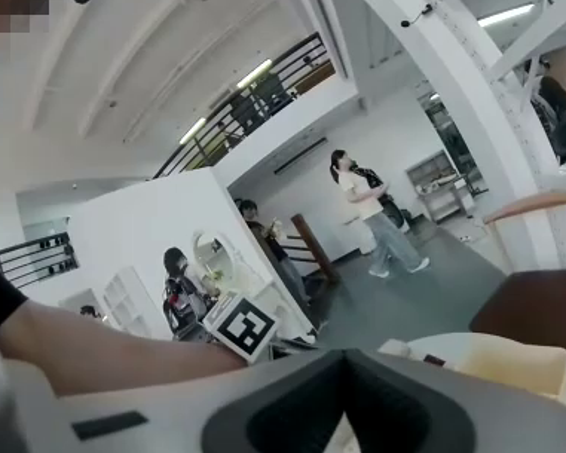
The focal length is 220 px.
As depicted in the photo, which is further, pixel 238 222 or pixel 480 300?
pixel 238 222

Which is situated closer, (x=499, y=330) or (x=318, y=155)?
(x=499, y=330)

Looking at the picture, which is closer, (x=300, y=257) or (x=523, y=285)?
(x=523, y=285)

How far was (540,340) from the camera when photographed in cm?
28.6

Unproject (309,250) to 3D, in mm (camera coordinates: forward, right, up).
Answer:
(3535, 416, -378)

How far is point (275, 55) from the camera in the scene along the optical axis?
221.68 inches

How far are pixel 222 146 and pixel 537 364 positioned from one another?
15.197ft

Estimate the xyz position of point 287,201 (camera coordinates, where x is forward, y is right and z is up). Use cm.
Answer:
(466.7, 8.3, 52.4)

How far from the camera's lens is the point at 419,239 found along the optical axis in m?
3.029

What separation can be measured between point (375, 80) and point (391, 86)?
0.874 meters

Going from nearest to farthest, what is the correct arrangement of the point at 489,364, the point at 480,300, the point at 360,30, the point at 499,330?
1. the point at 489,364
2. the point at 499,330
3. the point at 480,300
4. the point at 360,30

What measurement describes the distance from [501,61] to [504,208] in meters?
0.519

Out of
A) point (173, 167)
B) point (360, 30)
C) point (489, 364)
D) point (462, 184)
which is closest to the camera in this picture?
point (489, 364)

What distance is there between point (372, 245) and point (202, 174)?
3.145 metres

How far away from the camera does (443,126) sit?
3.550 m

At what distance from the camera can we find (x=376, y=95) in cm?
350.8

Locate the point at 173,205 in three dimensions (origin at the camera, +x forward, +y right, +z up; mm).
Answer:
(2507, -1234, 232)

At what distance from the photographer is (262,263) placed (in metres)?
2.220

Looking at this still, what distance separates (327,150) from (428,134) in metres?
2.061

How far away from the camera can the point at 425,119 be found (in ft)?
11.680

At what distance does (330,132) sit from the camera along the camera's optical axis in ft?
13.670

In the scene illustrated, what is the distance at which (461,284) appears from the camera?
1.413 m

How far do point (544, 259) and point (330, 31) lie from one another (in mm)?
2665
